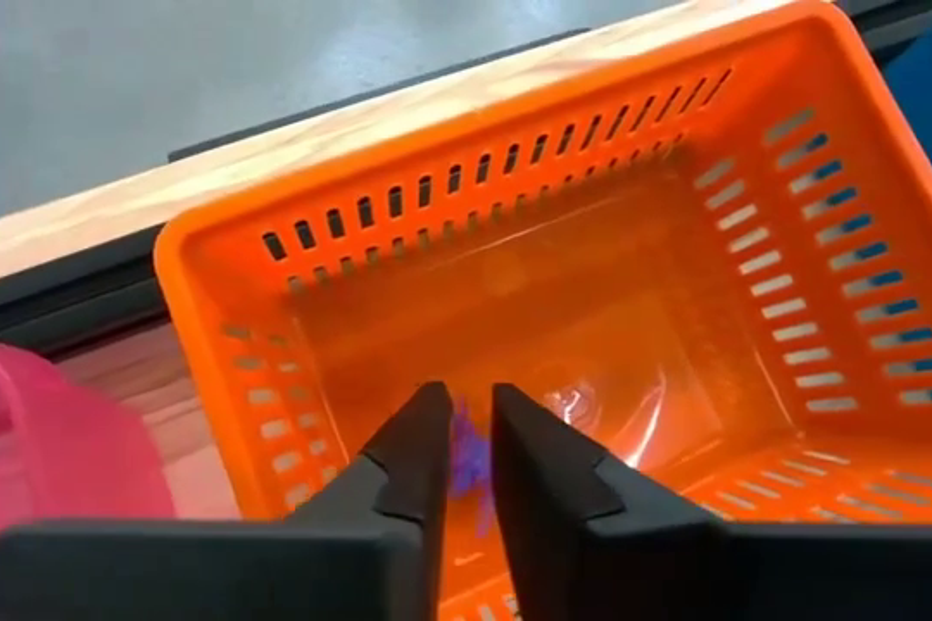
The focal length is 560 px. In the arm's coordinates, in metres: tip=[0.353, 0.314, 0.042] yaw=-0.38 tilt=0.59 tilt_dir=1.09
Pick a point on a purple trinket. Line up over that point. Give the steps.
Purple trinket: pixel (465, 464)
Spot straight below the gripper: (451, 422)
Error right in the picture ≈ 0.004 m
Error up in the picture ≈ -0.011 m
Picture right, in the arm's axes = (cos(yaw), sin(yaw)) = (cos(-0.38), sin(-0.38)) = (0.929, -0.371)
Picture up, in the arm's axes = (-sin(yaw), cos(yaw)) = (0.371, 0.929)
Move = error right × picture right + error up × picture up = 0.004 × (0.929, -0.371) + (-0.011) × (0.371, 0.929) = (0.000, -0.012) m
New position = tip + move = (0.353, 0.314) + (0.000, -0.012) = (0.353, 0.302) m
Length of the move = √(0.000² + (-0.012)²) = 0.012 m
Lined up before moving (within 0.02 m)? 0.012 < 0.02, so yes
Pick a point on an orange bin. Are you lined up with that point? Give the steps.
Orange bin: pixel (765, 328)
Spot straight below the gripper: (451, 422)
Error right in the picture ≈ 0.090 m
Error up in the picture ≈ 0.026 m
Picture right, in the arm's axes = (cos(yaw), sin(yaw)) = (cos(-0.38), sin(-0.38)) = (0.929, -0.371)
Picture up, in the arm's axes = (-sin(yaw), cos(yaw)) = (0.371, 0.929)
Move = error right × picture right + error up × picture up = 0.090 × (0.929, -0.371) + 0.026 × (0.371, 0.929) = (0.093, -0.009) m
New position = tip + move = (0.353, 0.314) + (0.093, -0.009) = (0.446, 0.305) m
Length of the move = √(0.093² + (-0.009)²) = 0.093 m
Lined up (within 0.02 m)? 0.093 ≥ 0.02, so no
